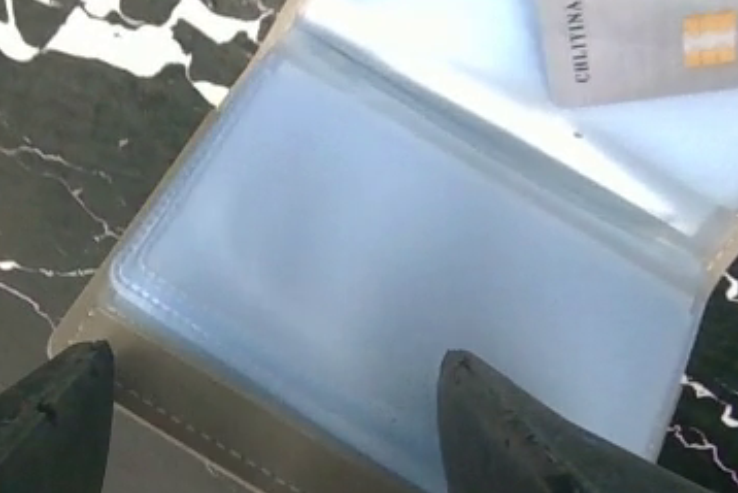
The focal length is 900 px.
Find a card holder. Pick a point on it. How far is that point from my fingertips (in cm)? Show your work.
Where the fingertips would meet: at (268, 364), depth: about 14.9 cm
Card holder: at (398, 213), depth: about 16.4 cm
Forward = object depth - fingertip depth = 16.4 - 14.9 = 1.5 cm
Right of the fingertips: about 2.4 cm
Down from the fingertips: about -2.6 cm
Distance = sqrt(forward^2 + right^2 + down^2) = sqrt(1.5^2 + 2.4^2 + (-2.6)^2) = 3.8 cm
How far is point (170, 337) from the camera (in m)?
0.153
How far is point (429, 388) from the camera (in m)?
0.154
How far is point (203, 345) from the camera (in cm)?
15.2
